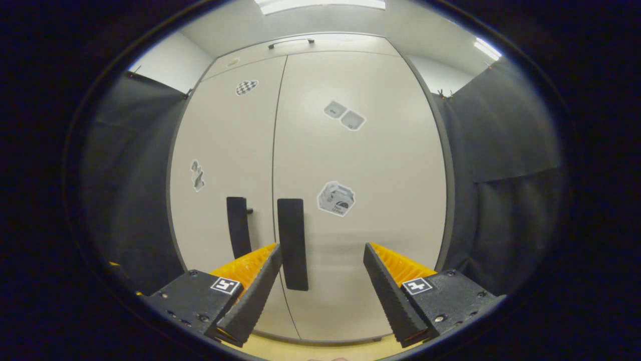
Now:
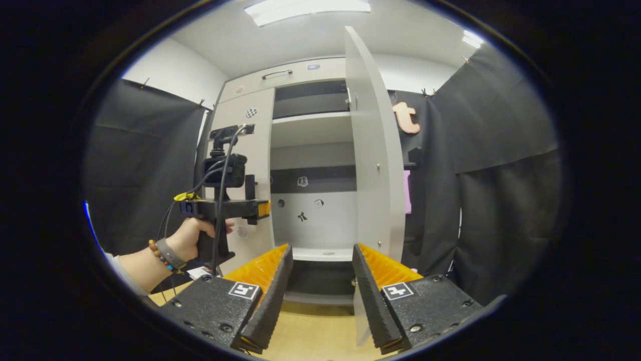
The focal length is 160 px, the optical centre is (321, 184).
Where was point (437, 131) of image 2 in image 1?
[456, 135]
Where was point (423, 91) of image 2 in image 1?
[440, 92]
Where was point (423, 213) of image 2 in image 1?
hidden
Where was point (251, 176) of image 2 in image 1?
moved
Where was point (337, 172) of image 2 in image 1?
hidden
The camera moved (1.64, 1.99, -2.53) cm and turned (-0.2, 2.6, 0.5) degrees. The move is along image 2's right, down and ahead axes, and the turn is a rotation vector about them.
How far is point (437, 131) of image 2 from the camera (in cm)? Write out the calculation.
Match in image 1: (456, 135)
Lens distortion: too large to triangulate
Estimated depth ≈ 33.8 cm
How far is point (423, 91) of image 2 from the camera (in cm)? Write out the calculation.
Match in image 1: (440, 92)
Lens distortion: too large to triangulate
Estimated depth ≈ 36.4 cm
